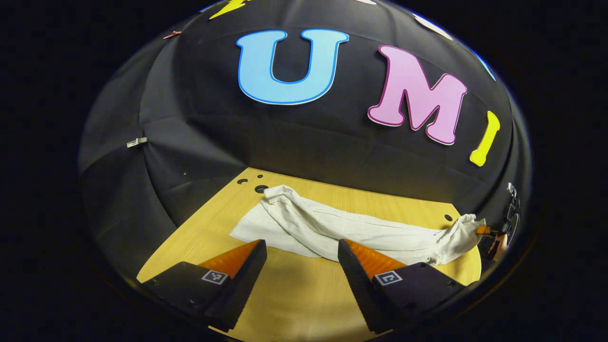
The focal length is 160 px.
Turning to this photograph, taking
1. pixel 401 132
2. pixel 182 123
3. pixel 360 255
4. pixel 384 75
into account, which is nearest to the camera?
pixel 360 255

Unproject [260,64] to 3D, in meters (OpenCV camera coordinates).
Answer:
(-0.122, -0.348, 0.307)

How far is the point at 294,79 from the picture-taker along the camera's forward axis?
0.331m

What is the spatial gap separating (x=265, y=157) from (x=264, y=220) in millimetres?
280

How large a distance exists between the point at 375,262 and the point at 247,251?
0.112 m

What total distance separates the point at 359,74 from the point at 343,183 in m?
0.440

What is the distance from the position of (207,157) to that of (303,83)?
519mm

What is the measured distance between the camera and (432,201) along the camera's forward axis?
0.537 meters

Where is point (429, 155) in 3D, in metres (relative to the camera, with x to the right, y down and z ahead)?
(0.430, -0.075, 0.385)

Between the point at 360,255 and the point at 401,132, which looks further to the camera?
the point at 401,132

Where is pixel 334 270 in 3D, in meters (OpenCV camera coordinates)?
(0.073, 0.254, 0.285)

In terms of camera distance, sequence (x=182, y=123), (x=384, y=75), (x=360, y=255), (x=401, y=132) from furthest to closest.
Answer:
(x=182, y=123) > (x=401, y=132) > (x=384, y=75) > (x=360, y=255)

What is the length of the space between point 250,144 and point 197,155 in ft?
0.875

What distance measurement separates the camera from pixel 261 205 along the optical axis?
468 mm

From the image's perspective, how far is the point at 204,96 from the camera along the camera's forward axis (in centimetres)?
38.7

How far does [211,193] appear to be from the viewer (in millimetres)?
654

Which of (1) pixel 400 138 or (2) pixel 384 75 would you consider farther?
(1) pixel 400 138

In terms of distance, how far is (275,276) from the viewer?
0.255 metres

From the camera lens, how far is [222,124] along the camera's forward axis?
46.9cm

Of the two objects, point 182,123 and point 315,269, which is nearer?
point 315,269

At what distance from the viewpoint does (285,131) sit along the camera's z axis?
45.9 cm

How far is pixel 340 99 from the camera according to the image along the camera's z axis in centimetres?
35.2

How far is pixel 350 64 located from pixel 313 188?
19.43 inches
